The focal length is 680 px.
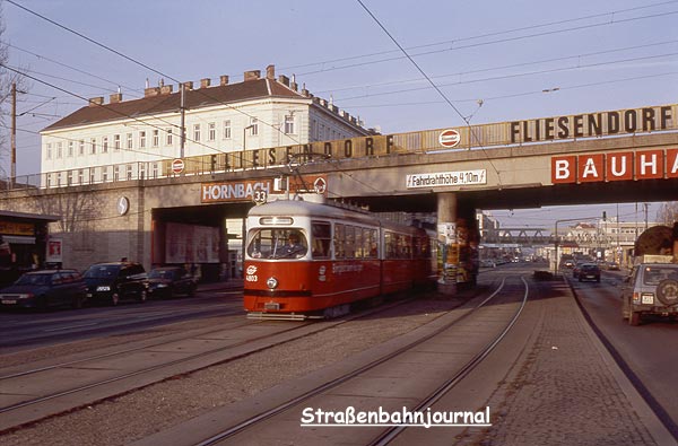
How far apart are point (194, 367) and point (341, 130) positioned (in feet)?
215

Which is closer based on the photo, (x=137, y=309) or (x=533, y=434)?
(x=533, y=434)

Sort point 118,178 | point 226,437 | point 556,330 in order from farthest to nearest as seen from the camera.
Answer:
1. point 118,178
2. point 556,330
3. point 226,437

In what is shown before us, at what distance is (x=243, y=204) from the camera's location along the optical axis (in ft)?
122

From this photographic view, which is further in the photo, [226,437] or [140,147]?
[140,147]

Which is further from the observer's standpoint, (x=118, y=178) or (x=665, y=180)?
(x=118, y=178)

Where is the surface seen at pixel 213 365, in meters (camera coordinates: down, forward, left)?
(2.26, 10.83, 2.00)

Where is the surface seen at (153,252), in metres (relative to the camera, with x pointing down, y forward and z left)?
(1.71, 39.56, 10.79)

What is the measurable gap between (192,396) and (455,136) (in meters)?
22.8

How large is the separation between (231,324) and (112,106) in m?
65.1

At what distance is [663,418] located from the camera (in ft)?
24.7

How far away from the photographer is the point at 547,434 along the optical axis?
667 cm

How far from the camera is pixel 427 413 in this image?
7578 mm

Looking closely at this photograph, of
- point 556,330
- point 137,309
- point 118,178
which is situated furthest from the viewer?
point 118,178

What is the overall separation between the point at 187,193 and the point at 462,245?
15.2 meters

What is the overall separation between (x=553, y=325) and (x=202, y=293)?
22.1 m

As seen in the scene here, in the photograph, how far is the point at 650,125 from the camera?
2558cm

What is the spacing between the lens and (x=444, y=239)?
103 ft

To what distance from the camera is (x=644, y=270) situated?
56.8 feet

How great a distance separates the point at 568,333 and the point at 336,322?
5860 millimetres

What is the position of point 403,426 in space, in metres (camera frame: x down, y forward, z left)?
(2.11, 7.06, -0.67)

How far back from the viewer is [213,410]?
7711 mm

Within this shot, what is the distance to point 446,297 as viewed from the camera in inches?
1166
